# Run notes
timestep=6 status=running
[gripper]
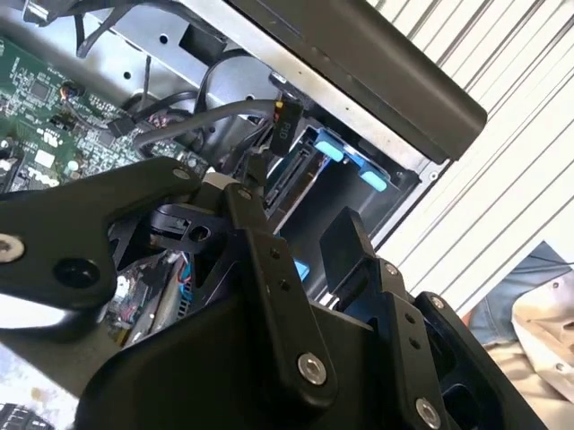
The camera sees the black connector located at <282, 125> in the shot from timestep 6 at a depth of 0.147m.
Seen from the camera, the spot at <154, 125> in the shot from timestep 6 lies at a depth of 0.302m.
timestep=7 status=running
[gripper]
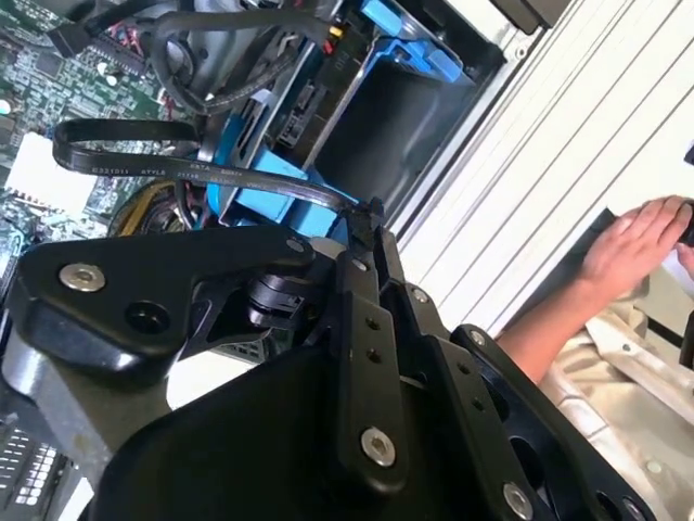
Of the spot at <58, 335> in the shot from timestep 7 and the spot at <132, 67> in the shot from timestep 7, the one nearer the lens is the spot at <58, 335> in the shot from timestep 7.
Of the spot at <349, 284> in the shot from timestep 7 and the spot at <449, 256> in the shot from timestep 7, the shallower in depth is the spot at <349, 284> in the shot from timestep 7.
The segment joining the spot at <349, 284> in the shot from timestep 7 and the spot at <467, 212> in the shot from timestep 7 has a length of 0.322m.
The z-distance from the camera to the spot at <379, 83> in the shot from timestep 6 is 0.166m.
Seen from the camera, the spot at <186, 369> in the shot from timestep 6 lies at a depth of 0.061m.
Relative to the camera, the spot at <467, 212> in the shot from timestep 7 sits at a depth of 0.405m.
